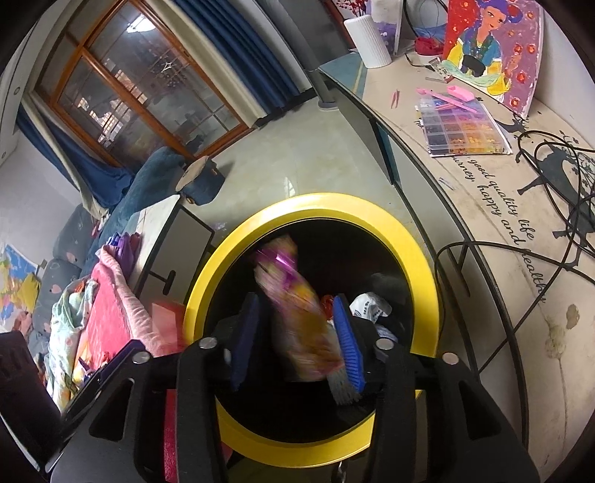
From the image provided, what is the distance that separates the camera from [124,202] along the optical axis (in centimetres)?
145.5

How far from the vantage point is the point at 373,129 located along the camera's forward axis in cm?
49.5

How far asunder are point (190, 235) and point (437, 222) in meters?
0.887

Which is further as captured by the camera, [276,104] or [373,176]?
[276,104]

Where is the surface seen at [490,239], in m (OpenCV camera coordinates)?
(0.223, -0.005, 0.190)

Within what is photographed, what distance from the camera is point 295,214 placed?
10.11 inches

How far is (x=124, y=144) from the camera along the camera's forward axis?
1.940m

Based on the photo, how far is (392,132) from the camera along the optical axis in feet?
1.197

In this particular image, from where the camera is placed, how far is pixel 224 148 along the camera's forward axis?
6.878 ft

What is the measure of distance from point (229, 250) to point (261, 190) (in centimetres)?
107.6

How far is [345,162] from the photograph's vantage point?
1066 millimetres

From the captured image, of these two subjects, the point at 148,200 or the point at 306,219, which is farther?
the point at 148,200

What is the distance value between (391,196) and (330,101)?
105.5 centimetres

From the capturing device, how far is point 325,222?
24.7 centimetres

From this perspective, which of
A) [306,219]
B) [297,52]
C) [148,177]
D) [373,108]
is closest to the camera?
[306,219]

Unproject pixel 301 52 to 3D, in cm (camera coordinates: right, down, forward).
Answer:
(4.0, -126.6, 111.2)

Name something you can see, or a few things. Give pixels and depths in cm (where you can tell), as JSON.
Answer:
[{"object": "bin", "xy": [417, 253], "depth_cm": 15.4}, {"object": "pink-and-orange wrapper", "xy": [294, 308]}]

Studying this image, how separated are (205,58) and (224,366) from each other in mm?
1990
